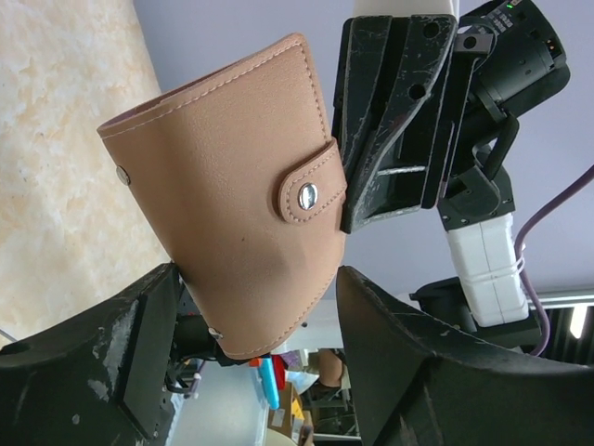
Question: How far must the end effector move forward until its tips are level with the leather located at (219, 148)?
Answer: 1.5 centimetres

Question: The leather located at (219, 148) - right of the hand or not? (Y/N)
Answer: N

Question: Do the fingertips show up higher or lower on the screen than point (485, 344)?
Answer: higher

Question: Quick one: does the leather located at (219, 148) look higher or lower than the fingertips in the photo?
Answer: higher

